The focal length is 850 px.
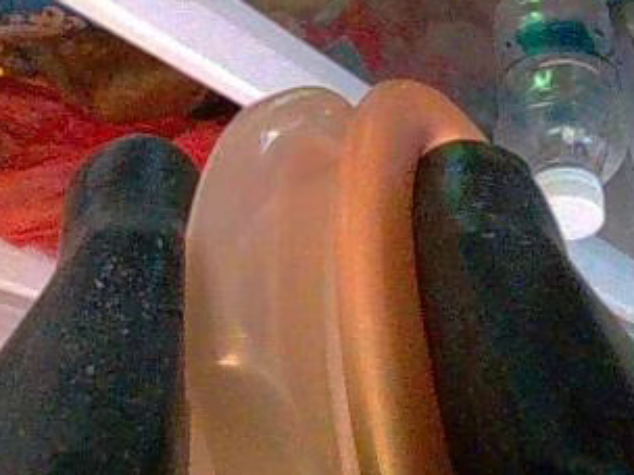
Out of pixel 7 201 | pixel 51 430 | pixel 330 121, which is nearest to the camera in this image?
pixel 51 430

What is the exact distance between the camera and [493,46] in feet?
1.387

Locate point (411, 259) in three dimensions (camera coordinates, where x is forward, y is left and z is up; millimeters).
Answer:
(83, -9, -2)

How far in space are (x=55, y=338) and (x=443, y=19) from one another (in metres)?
0.395

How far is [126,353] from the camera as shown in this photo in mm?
63

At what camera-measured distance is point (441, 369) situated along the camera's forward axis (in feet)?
0.239

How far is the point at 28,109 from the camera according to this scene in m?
0.406

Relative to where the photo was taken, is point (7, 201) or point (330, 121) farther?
point (7, 201)

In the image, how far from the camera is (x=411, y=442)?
69 millimetres

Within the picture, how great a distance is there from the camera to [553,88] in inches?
14.38

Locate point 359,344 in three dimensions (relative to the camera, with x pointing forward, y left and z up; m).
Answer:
(0.073, -0.003, -0.009)

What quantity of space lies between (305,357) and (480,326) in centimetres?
1.6

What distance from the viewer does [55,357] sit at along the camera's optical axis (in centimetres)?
6.3

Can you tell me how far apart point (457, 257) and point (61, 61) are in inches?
14.79

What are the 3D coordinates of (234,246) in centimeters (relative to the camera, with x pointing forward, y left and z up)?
(8.4, 0.8, -0.1)

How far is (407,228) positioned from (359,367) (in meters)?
0.019

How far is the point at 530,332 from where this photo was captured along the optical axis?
67 mm

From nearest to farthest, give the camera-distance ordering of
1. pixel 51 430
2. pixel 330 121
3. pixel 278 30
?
pixel 51 430 < pixel 330 121 < pixel 278 30

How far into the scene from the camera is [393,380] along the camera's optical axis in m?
0.072

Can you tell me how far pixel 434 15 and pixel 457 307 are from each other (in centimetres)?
38.2

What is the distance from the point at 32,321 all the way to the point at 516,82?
1.106ft

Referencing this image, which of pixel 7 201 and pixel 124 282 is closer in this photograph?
pixel 124 282

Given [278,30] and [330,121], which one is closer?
[330,121]
